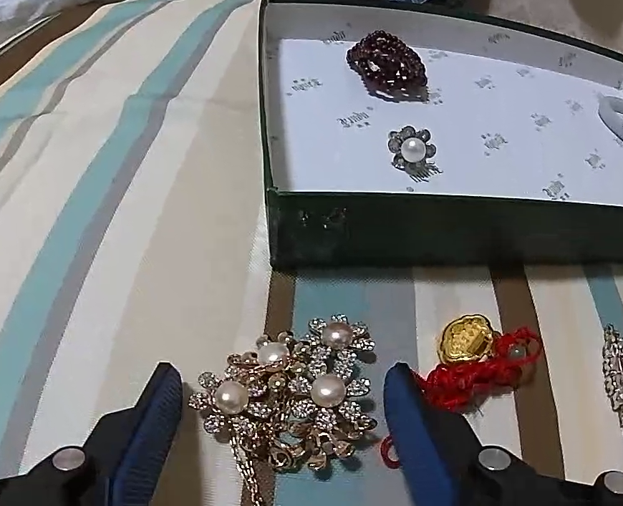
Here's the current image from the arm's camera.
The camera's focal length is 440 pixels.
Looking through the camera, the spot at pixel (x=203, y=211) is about 17 cm away.
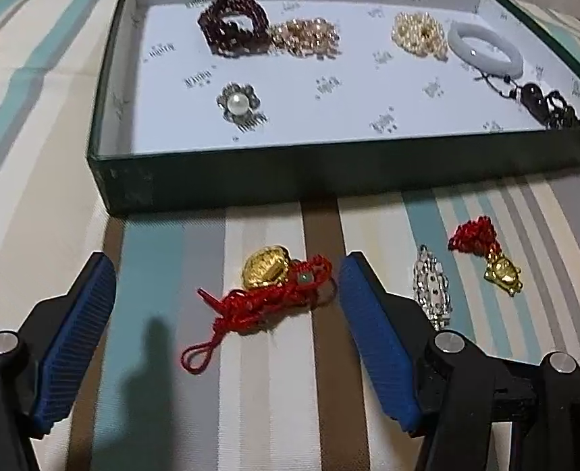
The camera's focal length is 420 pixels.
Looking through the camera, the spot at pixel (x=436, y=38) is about 27 cm away.
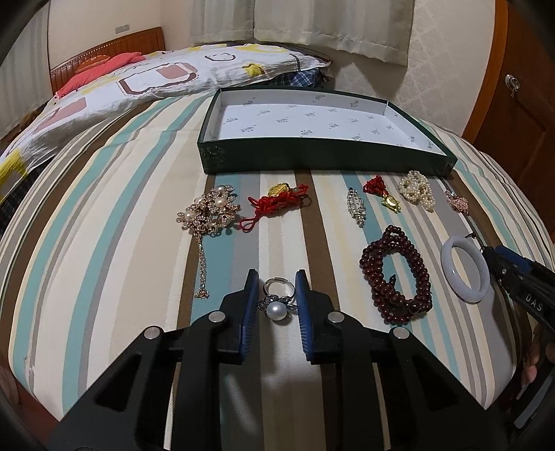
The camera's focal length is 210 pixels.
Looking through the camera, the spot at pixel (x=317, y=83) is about 88 cm away.
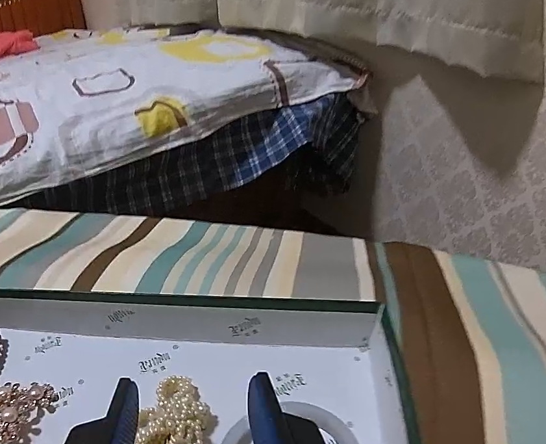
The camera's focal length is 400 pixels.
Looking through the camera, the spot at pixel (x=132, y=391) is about 10 cm away.
